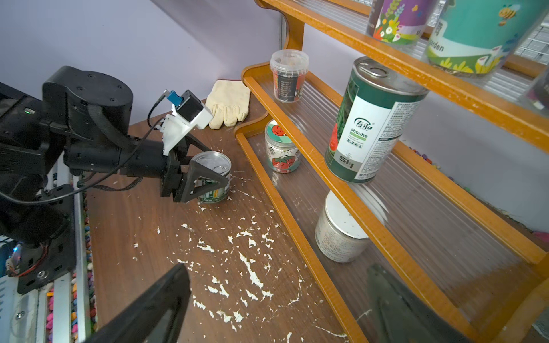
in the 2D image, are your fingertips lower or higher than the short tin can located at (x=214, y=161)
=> In the 2D image, the fingertips appear lower than the short tin can located at (x=214, y=161).
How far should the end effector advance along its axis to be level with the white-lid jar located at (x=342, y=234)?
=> The white-lid jar located at (x=342, y=234) is 13.4 centimeters ahead.
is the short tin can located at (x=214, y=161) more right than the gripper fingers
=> nope
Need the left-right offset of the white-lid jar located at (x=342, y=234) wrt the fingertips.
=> Approximately 8.8 centimeters to the right.
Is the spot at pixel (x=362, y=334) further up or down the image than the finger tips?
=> In the image, the spot at pixel (x=362, y=334) appears further down.
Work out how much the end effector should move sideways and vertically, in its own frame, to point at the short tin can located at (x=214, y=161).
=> The alignment correction needed for the short tin can located at (x=214, y=161) in the gripper's frame is 12.1 centimeters to the left and 7.0 centimeters down.
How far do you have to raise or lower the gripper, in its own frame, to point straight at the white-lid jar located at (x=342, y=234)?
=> The up/down move of the end effector in its own frame that lines it up with the white-lid jar located at (x=342, y=234) is 10.6 centimeters down.
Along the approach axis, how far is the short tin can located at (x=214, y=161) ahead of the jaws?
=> Close to 27.3 centimeters.
